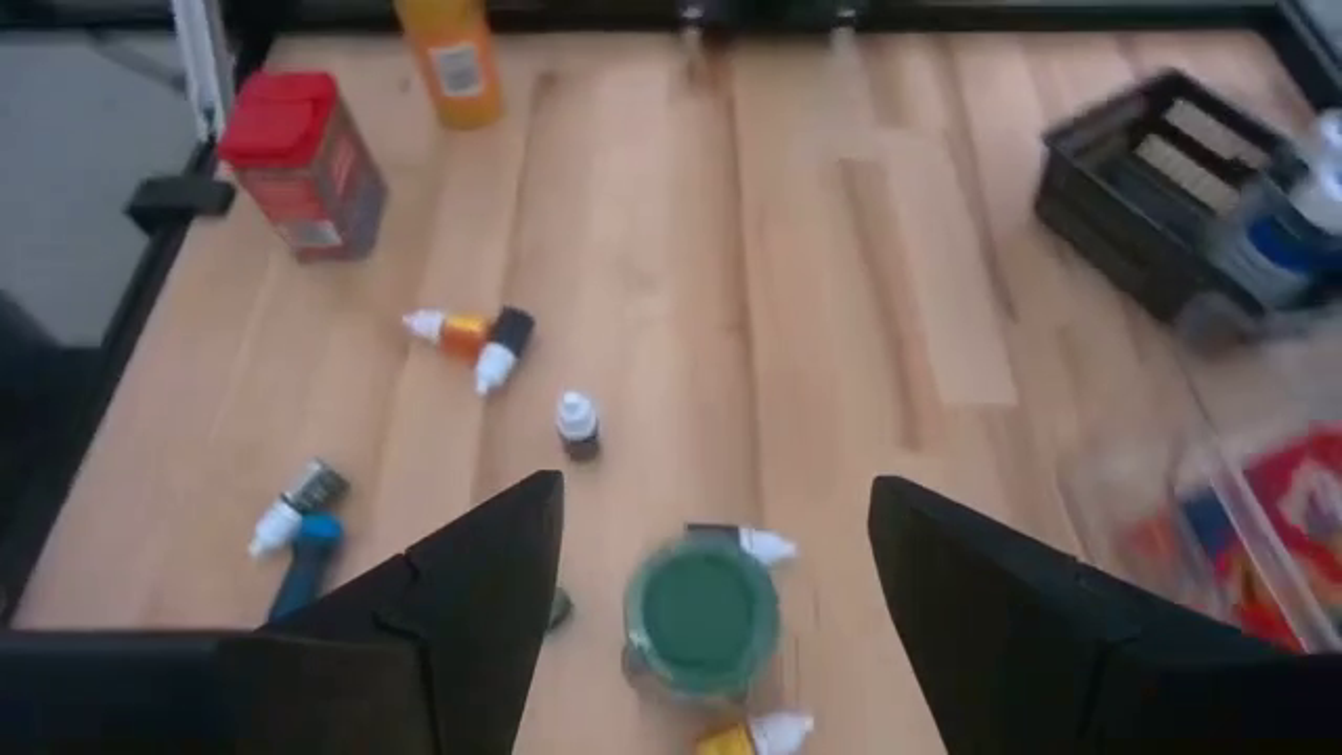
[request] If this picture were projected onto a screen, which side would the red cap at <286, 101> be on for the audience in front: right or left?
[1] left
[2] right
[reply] [1] left
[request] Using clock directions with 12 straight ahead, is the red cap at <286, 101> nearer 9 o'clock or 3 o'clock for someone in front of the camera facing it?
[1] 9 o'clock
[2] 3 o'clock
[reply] [2] 3 o'clock
